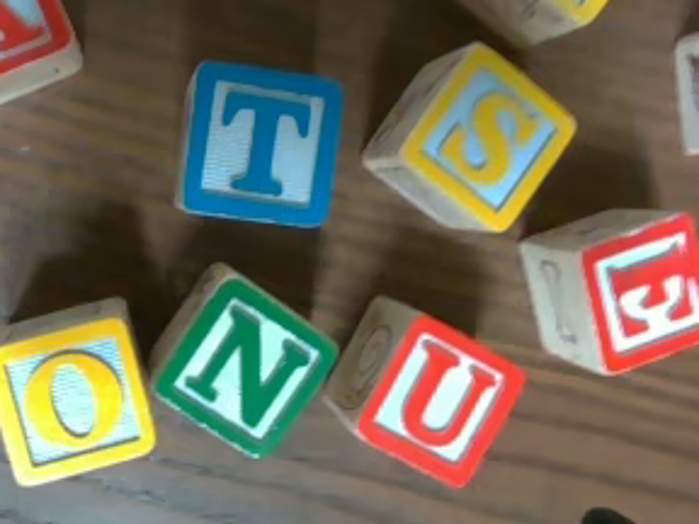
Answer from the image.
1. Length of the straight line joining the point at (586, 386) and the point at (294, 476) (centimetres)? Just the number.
8.1
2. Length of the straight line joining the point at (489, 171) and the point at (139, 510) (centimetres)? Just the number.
11.5
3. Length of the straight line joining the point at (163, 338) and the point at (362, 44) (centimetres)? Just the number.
8.5
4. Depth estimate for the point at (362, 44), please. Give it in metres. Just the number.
0.193
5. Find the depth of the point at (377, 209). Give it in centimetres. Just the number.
19.8
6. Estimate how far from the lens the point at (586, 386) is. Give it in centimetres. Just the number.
21.8
